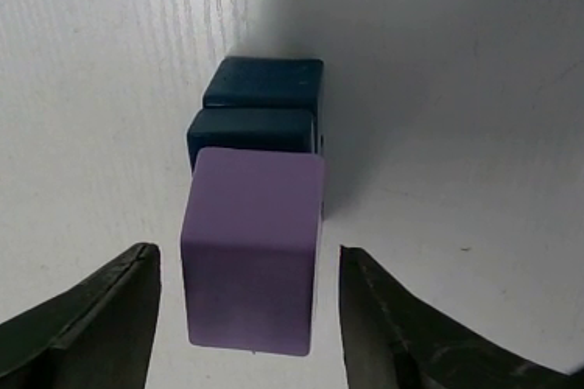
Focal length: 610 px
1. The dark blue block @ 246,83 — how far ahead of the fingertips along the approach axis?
4.5 cm or so.
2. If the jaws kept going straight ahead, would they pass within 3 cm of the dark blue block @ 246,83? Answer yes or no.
Yes
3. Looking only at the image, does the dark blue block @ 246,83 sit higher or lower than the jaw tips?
In the image, the dark blue block @ 246,83 appears higher than the jaw tips.
